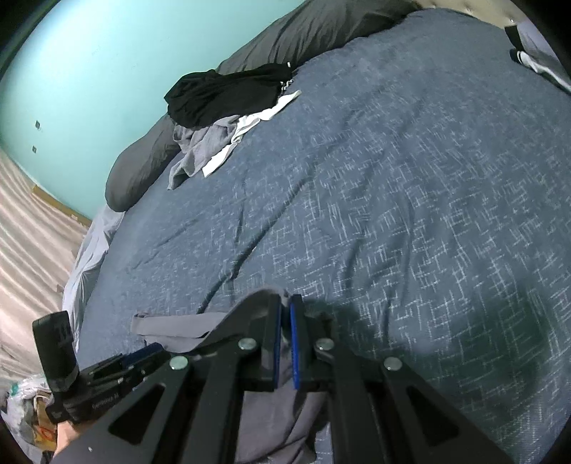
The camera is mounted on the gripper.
Prompt: What's the camera depth reading for the spot at 351,115? Reply in plain English.
Response: Roughly 10.2 inches from the viewpoint.

Prompt: What's the camera depth reading for the spot at 328,236? Reply in plain English.
Response: Roughly 7.4 inches from the viewpoint.

Prompt: What's the camera depth reading for the spot at 416,152? Reply in plain English.
Response: Roughly 6.7 inches from the viewpoint.

Prompt: What's the camera depth reading for the spot at 175,172? Reply in plain English.
Response: Roughly 21.0 inches from the viewpoint.

Prompt: What's the camera depth reading for the spot at 274,318? Reply in plain English.
Response: Roughly 3.7 inches from the viewpoint.

Prompt: What's the camera depth reading for the spot at 379,137? Reply in plain English.
Response: Roughly 8.2 inches from the viewpoint.

Prompt: what depth is the spot at 255,322 at
Reply in plain English.
Response: Around 3.6 inches.

